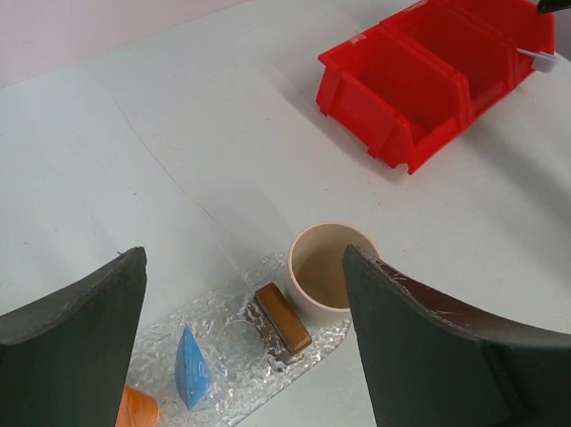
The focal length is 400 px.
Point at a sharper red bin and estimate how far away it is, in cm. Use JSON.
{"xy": [405, 85], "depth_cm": 54.1}
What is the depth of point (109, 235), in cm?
43.3
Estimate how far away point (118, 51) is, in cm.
58.2
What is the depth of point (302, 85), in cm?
57.6
